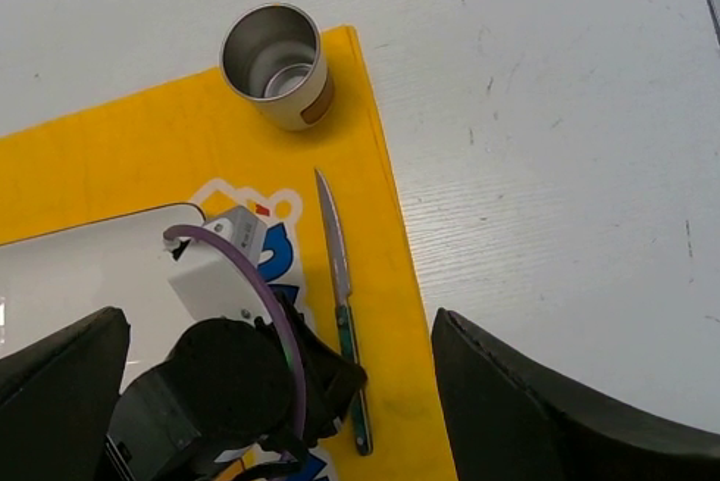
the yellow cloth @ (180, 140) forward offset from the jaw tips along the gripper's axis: 13.1 in
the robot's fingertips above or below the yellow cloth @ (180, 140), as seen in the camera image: below
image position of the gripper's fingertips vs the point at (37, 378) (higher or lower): higher
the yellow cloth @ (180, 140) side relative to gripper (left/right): left
